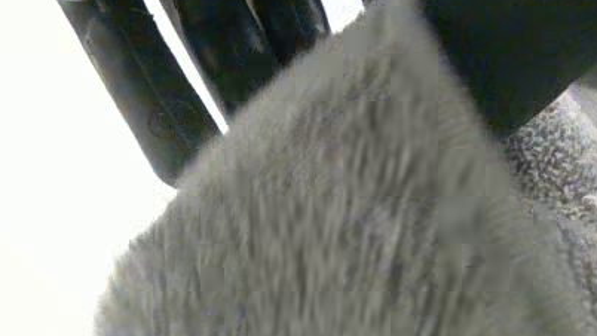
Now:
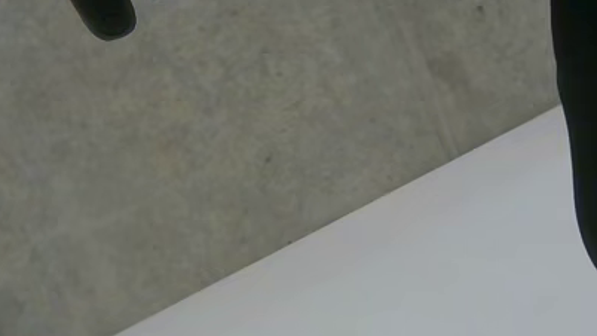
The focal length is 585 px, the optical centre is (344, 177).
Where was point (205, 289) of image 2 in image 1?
out of view
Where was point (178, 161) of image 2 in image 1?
out of view
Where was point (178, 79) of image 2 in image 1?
out of view
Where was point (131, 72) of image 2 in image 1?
out of view
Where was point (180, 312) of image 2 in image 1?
out of view
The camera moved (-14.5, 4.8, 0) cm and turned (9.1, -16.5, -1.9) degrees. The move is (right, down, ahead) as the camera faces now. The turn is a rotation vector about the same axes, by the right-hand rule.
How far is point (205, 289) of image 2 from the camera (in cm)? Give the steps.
Match in image 1: out of view, so can't triangulate
Estimated depth ~ 65.7 cm
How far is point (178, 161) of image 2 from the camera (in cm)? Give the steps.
Match in image 1: out of view, so can't triangulate
Estimated depth ~ 64.2 cm
